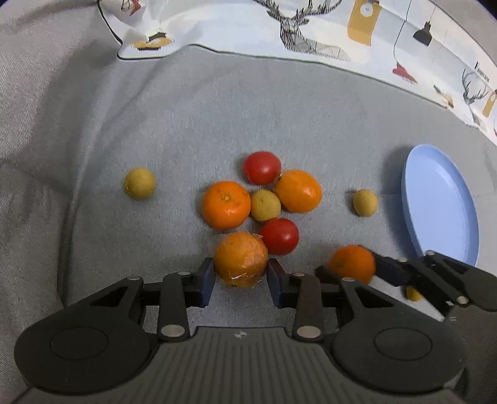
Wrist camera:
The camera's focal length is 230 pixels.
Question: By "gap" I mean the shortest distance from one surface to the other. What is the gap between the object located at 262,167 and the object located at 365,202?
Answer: 83 millimeters

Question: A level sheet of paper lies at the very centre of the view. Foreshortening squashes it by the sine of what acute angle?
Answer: 69 deg

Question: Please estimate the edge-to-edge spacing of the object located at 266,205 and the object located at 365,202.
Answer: 84 millimeters

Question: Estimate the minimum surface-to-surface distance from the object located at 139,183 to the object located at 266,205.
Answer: 80 millimeters

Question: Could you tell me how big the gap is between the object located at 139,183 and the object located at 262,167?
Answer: 75 millimeters

